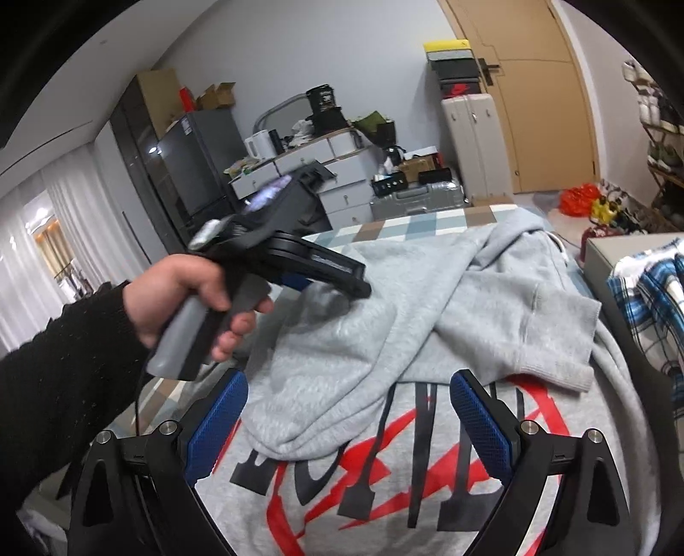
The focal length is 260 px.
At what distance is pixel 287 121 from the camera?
65.07 inches

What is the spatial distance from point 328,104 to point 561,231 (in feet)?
4.831

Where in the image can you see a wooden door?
(543, 107)

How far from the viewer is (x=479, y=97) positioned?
933 millimetres

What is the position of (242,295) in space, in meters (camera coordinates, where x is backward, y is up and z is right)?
(-0.197, 0.000, -0.086)

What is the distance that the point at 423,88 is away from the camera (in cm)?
131.8

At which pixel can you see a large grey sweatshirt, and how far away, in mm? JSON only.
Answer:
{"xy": [428, 308], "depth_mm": 260}

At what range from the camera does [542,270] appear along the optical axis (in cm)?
25.5

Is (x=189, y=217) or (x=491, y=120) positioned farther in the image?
(x=189, y=217)

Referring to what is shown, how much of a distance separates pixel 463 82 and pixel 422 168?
0.610m

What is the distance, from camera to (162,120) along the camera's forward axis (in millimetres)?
1434

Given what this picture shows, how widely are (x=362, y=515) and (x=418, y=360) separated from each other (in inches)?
5.94

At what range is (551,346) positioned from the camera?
0.182m

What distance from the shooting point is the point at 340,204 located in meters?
1.603

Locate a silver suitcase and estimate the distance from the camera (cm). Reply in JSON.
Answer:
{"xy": [415, 201], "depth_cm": 119.9}

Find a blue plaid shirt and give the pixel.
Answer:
[641,295]

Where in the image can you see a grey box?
(607, 252)

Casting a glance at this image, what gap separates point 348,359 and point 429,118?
184.3cm

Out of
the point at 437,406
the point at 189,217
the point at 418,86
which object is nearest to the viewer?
the point at 437,406

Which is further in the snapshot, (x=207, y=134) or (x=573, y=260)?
(x=207, y=134)

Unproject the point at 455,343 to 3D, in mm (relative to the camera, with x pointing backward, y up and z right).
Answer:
(-235, -45, 101)

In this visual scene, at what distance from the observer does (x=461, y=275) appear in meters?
0.294
